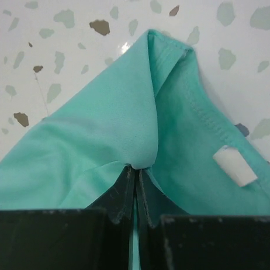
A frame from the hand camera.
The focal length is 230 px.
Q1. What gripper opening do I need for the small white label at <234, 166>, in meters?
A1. 0.015 m

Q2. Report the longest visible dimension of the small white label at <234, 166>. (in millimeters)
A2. 28 mm

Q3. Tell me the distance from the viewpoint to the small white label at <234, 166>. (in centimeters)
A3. 15.2 cm

